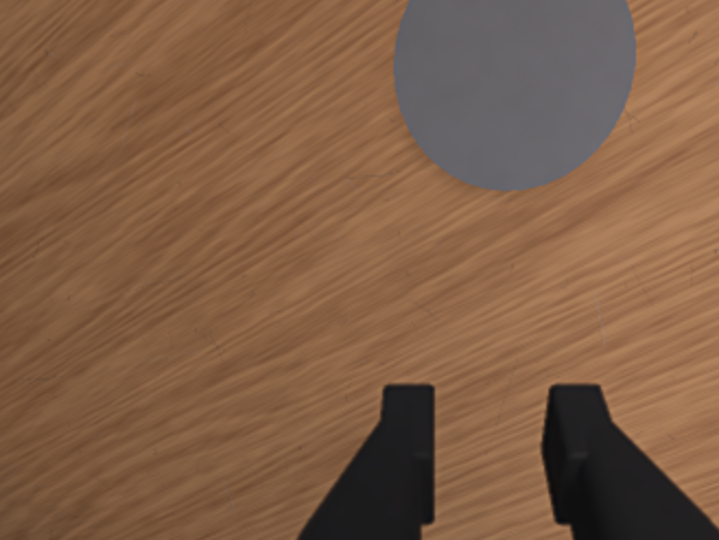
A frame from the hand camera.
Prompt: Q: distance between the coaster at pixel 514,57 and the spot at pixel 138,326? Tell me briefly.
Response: roughly 229 millimeters

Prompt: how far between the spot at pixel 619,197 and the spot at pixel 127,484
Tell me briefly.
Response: Just about 309 millimeters.

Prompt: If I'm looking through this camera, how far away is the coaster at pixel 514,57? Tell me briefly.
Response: Maybe 258 millimeters.

